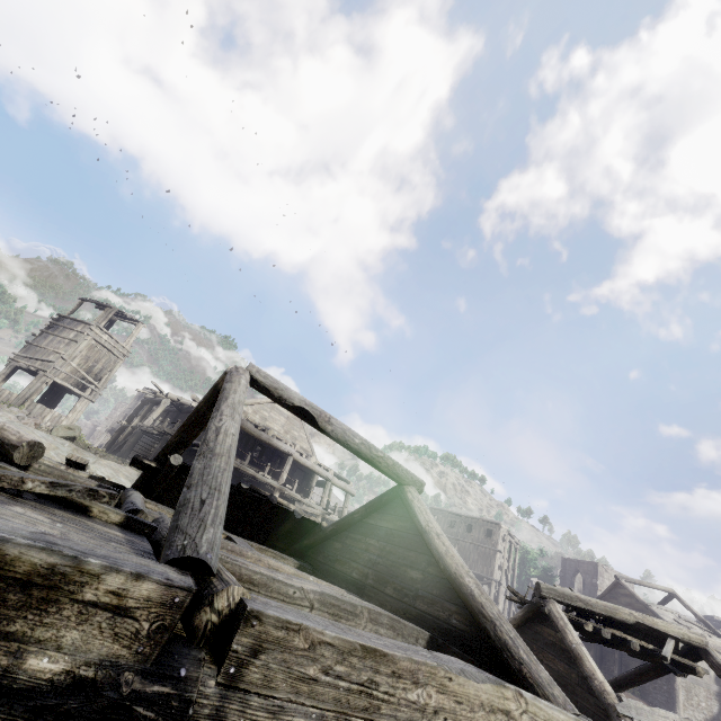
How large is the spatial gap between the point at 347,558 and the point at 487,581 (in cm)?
3752

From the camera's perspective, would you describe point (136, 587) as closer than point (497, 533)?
Yes

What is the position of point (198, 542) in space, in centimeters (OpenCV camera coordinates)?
(-124, 139, 276)

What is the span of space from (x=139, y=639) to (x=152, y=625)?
8cm

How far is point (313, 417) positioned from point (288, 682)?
569 cm

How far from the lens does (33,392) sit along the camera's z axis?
819 inches

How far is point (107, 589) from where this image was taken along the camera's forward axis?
1.99m

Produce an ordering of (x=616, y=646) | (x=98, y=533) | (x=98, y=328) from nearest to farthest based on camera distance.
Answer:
1. (x=98, y=533)
2. (x=616, y=646)
3. (x=98, y=328)

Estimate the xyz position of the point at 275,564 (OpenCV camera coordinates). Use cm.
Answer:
(-156, 374, 660)

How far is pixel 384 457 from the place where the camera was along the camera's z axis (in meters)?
8.48

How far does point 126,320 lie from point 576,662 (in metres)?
31.4

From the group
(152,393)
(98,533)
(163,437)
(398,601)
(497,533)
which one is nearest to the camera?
(98,533)

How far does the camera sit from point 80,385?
76.1ft

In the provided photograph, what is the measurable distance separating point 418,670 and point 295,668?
1087 millimetres

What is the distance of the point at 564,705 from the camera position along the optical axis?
403 centimetres

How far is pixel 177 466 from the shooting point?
327 inches

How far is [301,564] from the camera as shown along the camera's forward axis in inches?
348

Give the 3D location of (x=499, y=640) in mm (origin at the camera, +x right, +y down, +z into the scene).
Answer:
(1871, 3765, 4848)

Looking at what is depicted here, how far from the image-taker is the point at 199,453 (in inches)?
161

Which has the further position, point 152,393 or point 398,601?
point 152,393

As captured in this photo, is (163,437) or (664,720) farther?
(163,437)

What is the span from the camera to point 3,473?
10.4 feet

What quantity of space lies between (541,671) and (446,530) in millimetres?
43526
